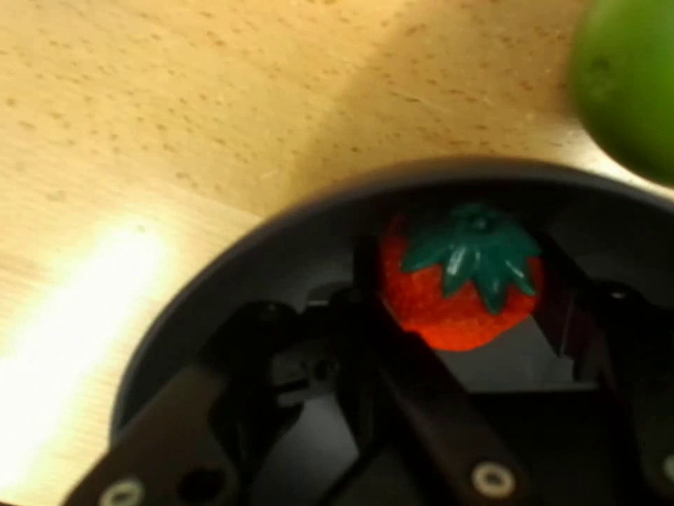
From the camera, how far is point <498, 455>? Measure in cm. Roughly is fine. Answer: about 7 cm
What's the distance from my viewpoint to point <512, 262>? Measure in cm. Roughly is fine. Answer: about 13 cm
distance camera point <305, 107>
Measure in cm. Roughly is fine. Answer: about 16 cm
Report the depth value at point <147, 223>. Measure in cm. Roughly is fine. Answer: about 18 cm
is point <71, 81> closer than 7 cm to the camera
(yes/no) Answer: no
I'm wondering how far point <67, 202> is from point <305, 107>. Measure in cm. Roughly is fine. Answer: about 8 cm
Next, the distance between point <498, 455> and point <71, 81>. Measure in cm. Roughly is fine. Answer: about 16 cm
